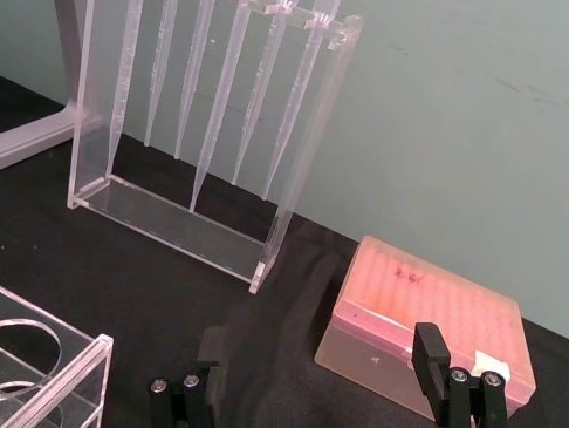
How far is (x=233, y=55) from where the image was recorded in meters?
0.282

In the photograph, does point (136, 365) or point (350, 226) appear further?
point (350, 226)

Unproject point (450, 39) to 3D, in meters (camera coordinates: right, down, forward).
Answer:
(0.213, -0.224, 0.578)

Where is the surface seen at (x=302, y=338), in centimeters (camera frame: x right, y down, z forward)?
(1.2, 8.0, 30.4)

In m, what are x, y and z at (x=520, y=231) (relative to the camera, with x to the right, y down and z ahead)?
(0.340, 0.025, 0.661)

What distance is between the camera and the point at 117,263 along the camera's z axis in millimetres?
309

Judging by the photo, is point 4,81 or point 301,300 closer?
point 301,300

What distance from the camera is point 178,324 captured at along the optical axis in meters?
0.284

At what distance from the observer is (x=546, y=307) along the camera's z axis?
70.4 centimetres

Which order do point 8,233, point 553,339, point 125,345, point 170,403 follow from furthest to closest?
point 553,339 → point 8,233 → point 125,345 → point 170,403

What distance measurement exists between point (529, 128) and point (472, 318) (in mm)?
409

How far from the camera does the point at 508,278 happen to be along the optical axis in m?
0.702

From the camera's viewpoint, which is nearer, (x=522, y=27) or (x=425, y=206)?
(x=522, y=27)

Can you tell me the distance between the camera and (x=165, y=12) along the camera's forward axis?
274 mm

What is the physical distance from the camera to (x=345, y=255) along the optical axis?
0.390m

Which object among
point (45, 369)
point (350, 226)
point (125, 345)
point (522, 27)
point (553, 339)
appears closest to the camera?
point (45, 369)

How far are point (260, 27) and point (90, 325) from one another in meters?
0.523

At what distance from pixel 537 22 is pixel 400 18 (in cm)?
16.3

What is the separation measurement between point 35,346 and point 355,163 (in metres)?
0.530

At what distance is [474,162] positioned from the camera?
63.8 centimetres

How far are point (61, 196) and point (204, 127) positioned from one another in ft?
1.424

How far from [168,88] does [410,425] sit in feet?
2.114

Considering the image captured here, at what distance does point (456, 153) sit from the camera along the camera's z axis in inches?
25.23
